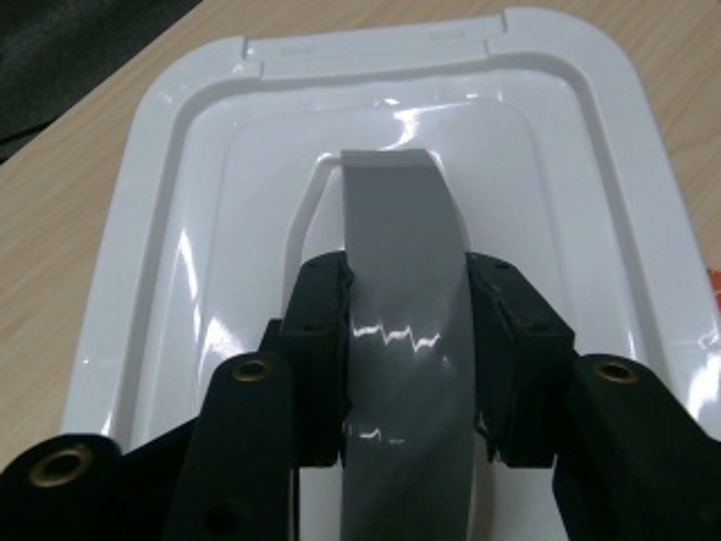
When you look at this picture and think about how far things are from the camera, which would you say is nearer, pixel x=537, y=460 or the lid located at x=181, y=213?
pixel x=537, y=460
closest to cam between pixel x=104, y=39 and the grey handle located at x=397, y=213?
the grey handle located at x=397, y=213
Estimate the real-world distance between the grey handle located at x=397, y=213 and the lid located at x=181, y=213.
0.103 meters
Depth to pixel x=170, y=30, please.
0.377 meters
Check whether pixel x=510, y=116 lies at a greater depth than pixel x=656, y=75. Reply YES or NO.
NO
